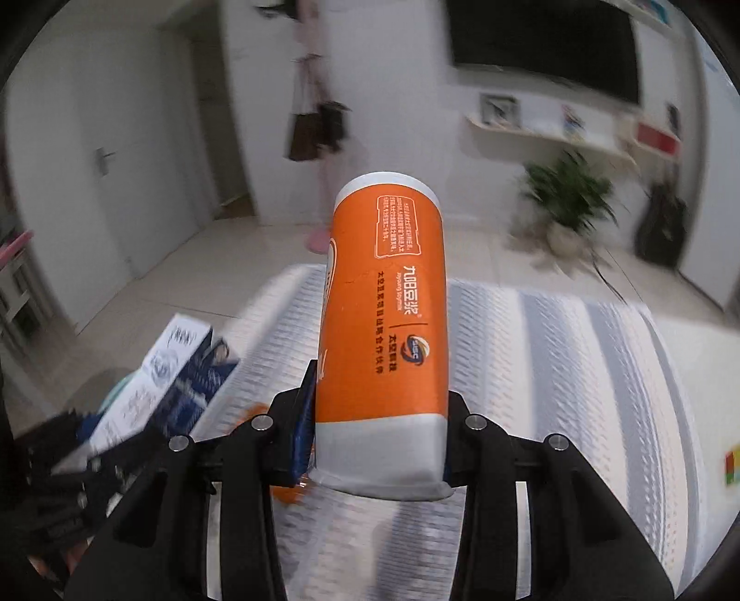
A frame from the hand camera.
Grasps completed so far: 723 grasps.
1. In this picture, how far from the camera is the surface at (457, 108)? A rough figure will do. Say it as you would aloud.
One hundred sixteen centimetres
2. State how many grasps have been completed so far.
723 grasps
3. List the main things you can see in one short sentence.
I can see an orange and white container in a black gripper, a striped cloth, a white and blue box, a potted plant, a wall-mounted screen and a door.
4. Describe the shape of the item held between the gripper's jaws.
Roughly cylindrical
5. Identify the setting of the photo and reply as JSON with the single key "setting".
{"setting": "indoor room in a home"}
